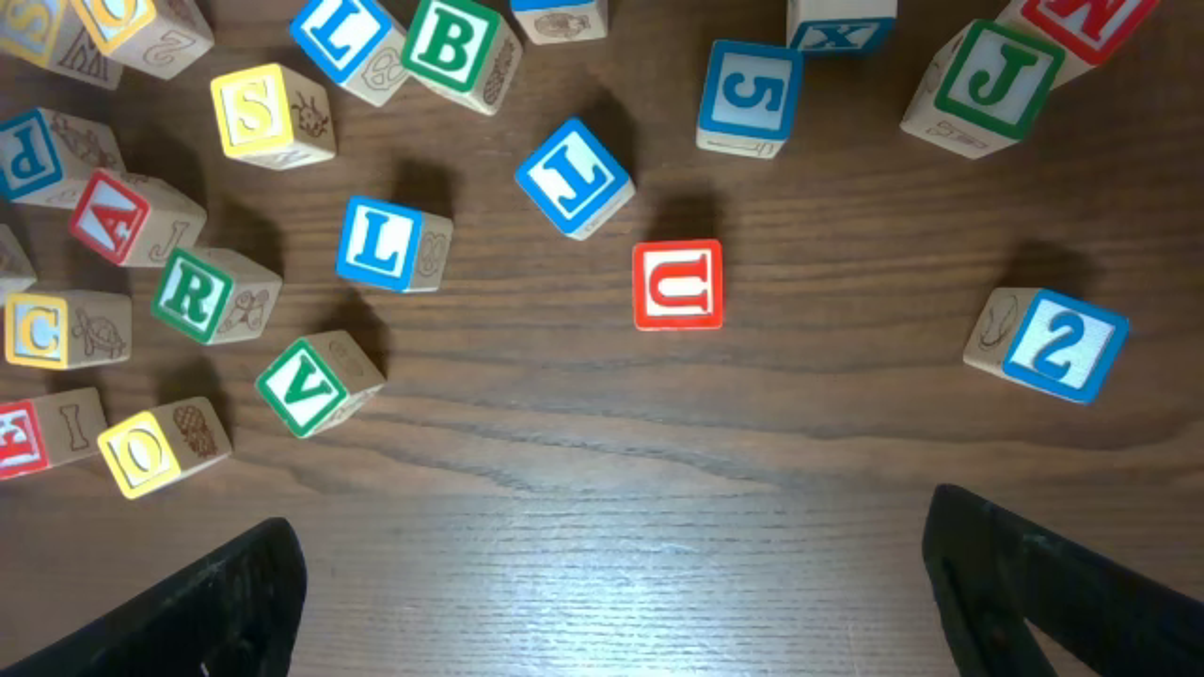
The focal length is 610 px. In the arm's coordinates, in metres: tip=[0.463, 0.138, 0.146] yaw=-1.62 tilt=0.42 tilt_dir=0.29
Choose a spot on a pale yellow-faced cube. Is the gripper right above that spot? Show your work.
Pale yellow-faced cube: at (164, 442)
Where the gripper would land: (652, 411)
Gap right in the image ≈ -0.194 m
Gap up in the image ≈ -0.016 m
Image right, in the arm's axes = (cos(yaw), sin(yaw)) = (cos(-1.62), sin(-1.62)) = (-0.049, -0.999)
Image up, in the arm's axes = (-sin(yaw), cos(yaw)) = (0.999, -0.049)
Move = gap right · image right + gap up · image up = -0.194 · (-0.049, -0.999) + (-0.016) · (0.999, -0.049) = (-0.006, 0.195) m
Target = tip + move = (0.463, 0.138) + (-0.006, 0.195) = (0.457, 0.333) m
Distance to move = √((-0.006)² + 0.195²) = 0.195 m
Lined up (within 0.02 m)? 0.195 ≥ 0.02, so no
